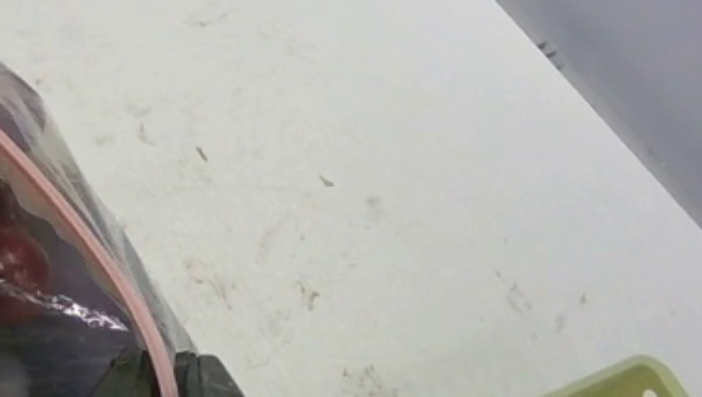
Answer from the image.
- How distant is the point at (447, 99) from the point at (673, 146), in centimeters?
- Roughly 21.3 centimeters.
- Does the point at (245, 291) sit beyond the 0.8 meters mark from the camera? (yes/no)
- No.
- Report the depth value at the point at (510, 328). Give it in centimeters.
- The camera is 58.8 centimeters from the point at (510, 328).
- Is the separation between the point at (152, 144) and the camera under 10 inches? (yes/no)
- No.
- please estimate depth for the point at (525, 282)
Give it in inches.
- Close to 24.3 inches.
